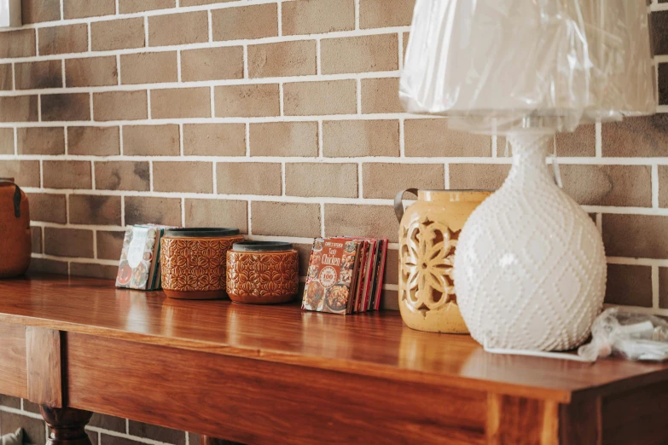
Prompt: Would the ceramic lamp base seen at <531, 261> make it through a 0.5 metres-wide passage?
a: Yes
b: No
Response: a

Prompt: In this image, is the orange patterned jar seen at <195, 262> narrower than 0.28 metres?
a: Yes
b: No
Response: a

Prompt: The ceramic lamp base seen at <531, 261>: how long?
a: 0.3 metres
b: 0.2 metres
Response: a

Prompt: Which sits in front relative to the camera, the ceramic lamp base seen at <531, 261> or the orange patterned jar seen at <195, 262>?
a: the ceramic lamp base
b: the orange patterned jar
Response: a

